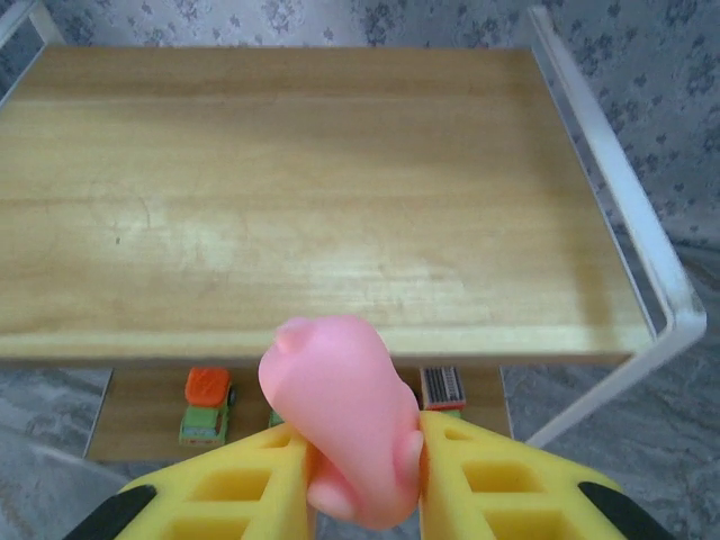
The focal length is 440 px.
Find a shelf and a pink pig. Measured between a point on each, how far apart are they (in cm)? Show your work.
Shelf: pixel (282, 203), depth ≈ 19.0 cm
Pink pig: pixel (339, 411), depth ≈ 7.5 cm
Offset in the image plane ≈ 6.1 cm
Depth offset = 19.0 - 7.5 = 11.5 cm
Straight-line distance = √(offset in the image plane² + depth offset²) = √(6.1² + 11.5²) = 13.0 cm
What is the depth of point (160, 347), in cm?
15.2
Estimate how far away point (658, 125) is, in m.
0.508
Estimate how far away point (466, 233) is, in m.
0.182
